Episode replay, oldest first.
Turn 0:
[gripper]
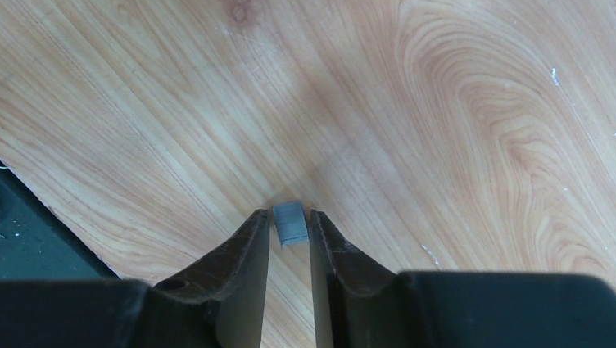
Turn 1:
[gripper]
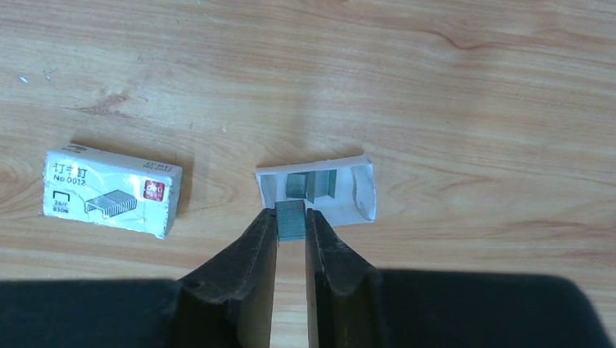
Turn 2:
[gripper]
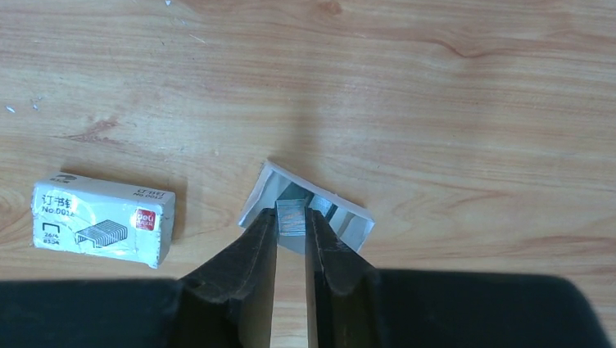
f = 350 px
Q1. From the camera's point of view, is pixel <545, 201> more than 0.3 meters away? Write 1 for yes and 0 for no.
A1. 0

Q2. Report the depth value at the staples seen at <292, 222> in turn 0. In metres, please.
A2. It's about 0.15 meters away.

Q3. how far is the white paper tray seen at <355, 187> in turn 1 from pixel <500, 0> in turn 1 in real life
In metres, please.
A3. I'd say 0.10 meters.

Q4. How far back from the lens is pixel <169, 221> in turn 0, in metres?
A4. It's 0.15 meters away.

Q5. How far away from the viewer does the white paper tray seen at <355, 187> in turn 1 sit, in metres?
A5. Its depth is about 0.17 meters.

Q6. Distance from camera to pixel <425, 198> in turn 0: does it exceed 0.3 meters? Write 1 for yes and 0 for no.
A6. 0

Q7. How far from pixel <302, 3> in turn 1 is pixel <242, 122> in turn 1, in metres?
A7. Around 0.06 meters.

